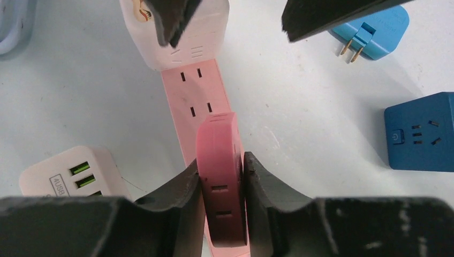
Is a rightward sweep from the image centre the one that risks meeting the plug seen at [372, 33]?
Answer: Yes.
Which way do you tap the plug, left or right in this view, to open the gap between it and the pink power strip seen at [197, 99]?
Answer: Right.
